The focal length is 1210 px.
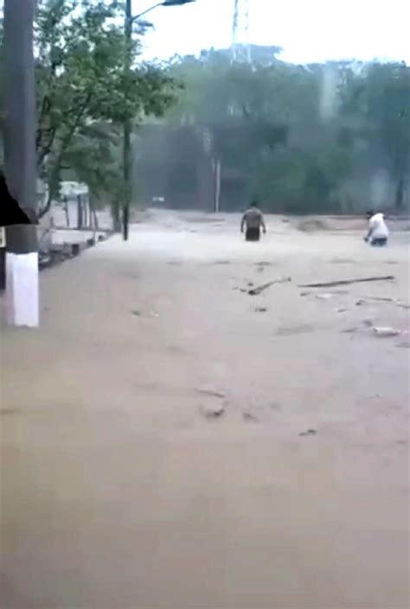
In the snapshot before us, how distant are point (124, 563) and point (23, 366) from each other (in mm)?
5721

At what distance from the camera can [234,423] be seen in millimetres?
8883

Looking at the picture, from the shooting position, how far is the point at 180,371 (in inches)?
448

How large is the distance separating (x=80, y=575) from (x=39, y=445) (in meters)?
2.67

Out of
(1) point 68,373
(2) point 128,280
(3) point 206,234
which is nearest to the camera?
(1) point 68,373

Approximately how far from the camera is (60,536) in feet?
19.6

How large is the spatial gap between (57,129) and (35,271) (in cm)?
807

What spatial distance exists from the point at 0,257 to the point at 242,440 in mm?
10530

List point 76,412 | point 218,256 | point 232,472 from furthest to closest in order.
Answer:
point 218,256, point 76,412, point 232,472

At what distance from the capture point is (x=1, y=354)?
11.8 m

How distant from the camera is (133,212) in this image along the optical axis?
2015 inches

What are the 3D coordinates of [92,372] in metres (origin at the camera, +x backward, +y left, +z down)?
(-10.98, 1.02, 0.62)

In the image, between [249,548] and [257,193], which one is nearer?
[249,548]

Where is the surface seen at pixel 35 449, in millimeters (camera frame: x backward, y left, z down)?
(-7906, 1113, 952)

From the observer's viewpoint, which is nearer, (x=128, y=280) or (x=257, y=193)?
(x=128, y=280)

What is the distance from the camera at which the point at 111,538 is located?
597 centimetres

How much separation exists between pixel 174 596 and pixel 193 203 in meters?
54.0

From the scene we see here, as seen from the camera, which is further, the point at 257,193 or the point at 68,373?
the point at 257,193

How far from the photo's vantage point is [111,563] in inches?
221

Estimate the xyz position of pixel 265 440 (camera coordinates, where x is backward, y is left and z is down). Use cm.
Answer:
(-829, -41, 94)

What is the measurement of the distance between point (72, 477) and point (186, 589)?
6.44ft

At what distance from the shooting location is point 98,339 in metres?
13.4

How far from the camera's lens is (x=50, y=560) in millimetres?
5645
